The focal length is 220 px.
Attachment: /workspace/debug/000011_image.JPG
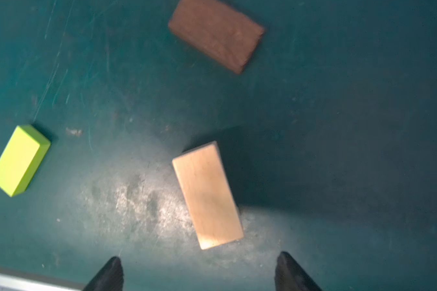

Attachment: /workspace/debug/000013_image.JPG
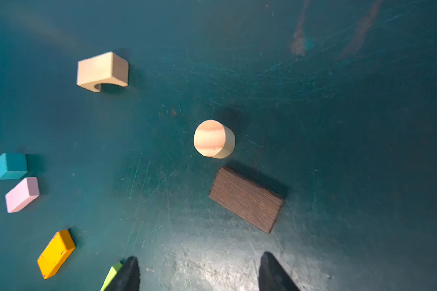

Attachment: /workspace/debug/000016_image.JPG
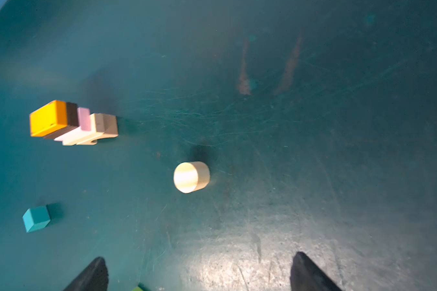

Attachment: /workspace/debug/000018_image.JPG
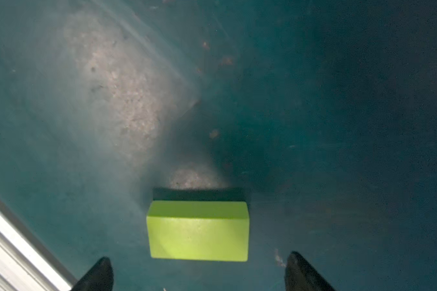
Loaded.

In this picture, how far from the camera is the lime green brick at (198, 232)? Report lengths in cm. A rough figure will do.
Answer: 11 centimeters
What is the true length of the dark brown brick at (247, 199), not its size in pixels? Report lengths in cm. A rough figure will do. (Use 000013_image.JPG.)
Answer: 6 centimeters
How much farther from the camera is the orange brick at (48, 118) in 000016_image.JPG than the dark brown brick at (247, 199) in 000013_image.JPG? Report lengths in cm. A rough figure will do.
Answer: 7 centimeters
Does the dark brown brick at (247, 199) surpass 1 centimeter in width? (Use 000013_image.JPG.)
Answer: Yep
